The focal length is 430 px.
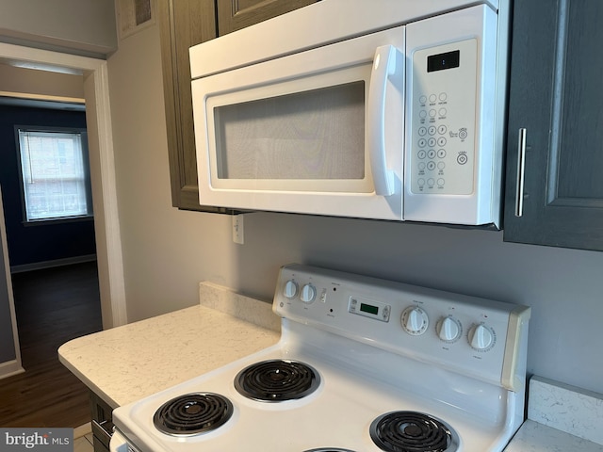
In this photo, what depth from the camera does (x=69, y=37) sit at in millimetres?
2045

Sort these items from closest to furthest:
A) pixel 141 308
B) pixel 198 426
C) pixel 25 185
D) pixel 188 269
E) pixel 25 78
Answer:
1. pixel 198 426
2. pixel 188 269
3. pixel 141 308
4. pixel 25 78
5. pixel 25 185

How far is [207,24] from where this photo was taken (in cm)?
110

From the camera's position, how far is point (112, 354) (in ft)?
4.39

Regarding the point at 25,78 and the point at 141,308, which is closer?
the point at 141,308

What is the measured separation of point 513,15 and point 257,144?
569 mm

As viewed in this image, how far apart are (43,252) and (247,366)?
20.3 ft

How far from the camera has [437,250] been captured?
112 centimetres

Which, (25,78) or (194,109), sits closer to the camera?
(194,109)

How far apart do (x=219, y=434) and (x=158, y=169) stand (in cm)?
139

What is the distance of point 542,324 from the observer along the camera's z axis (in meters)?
0.96

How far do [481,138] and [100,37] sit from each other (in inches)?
82.6

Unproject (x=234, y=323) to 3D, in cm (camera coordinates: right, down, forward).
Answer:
(-25, 36, 160)

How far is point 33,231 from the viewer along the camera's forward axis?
20.2 feet

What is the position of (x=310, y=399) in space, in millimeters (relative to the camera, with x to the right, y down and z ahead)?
(22, 430, 1074)

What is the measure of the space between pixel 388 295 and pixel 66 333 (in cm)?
357

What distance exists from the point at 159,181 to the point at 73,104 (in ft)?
14.4

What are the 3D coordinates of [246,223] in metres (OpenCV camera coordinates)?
(-0.21, -0.01, 1.63)

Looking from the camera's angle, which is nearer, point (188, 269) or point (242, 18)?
point (242, 18)

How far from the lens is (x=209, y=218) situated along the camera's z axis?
1.81 metres

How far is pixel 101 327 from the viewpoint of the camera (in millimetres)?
3904

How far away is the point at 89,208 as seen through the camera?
6684 millimetres

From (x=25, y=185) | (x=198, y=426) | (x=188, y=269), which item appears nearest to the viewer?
(x=198, y=426)
